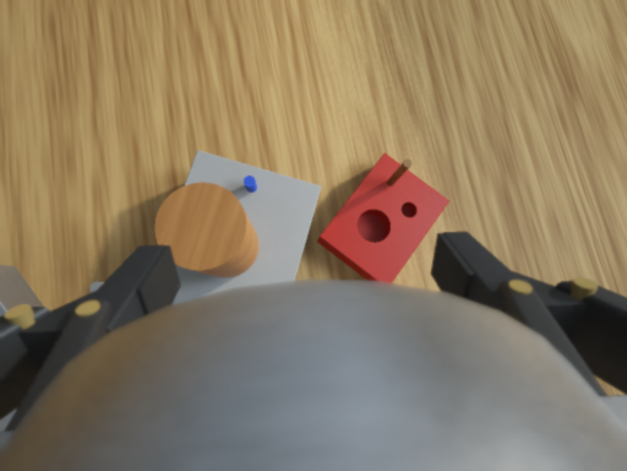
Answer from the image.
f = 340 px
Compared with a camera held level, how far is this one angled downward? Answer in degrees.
79
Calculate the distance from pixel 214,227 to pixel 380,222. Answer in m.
0.131
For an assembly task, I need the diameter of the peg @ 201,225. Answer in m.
0.037
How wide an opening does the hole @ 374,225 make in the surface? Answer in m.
0.023
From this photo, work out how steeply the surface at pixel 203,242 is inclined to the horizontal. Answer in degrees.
0
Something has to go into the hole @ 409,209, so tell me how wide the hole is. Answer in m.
0.011
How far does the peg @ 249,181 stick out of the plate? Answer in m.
0.011
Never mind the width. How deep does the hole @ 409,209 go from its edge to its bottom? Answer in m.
0.010
